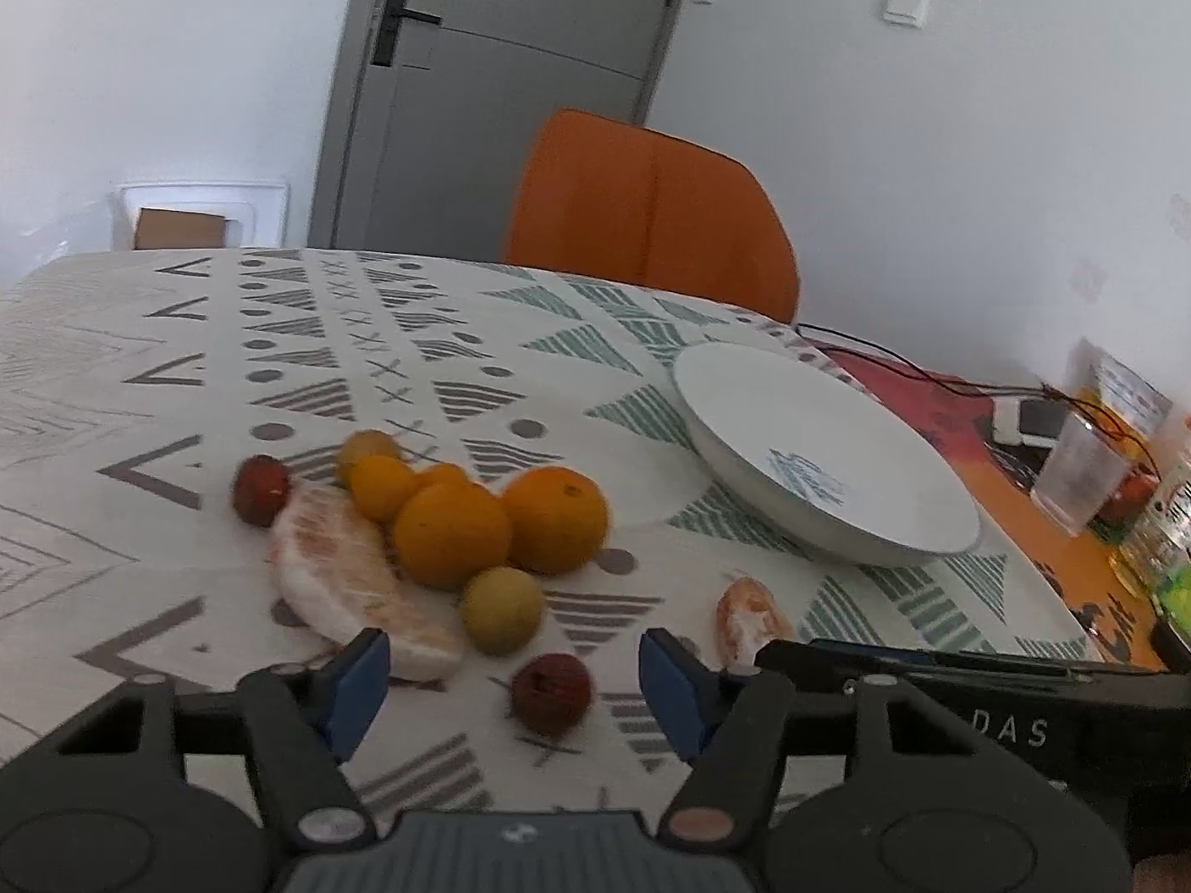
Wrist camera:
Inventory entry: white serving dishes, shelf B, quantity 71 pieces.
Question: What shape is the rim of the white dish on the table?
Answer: Round

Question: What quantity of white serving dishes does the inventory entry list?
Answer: The entry lists 71 pieces.

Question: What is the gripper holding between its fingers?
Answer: Nothing; it is open

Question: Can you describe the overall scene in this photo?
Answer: A dark gripper with blue pads reaches over a table covered with a patterned cloth, where several fruits and a white dish are laid out. Behind the table are an orange chair, a grey door and white walls. Some cables, a clear cup and other items sit off to the right.

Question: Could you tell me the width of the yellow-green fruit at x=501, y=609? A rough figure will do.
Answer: 27 mm.

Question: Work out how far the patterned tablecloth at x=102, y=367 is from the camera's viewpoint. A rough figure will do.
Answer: 272 mm.

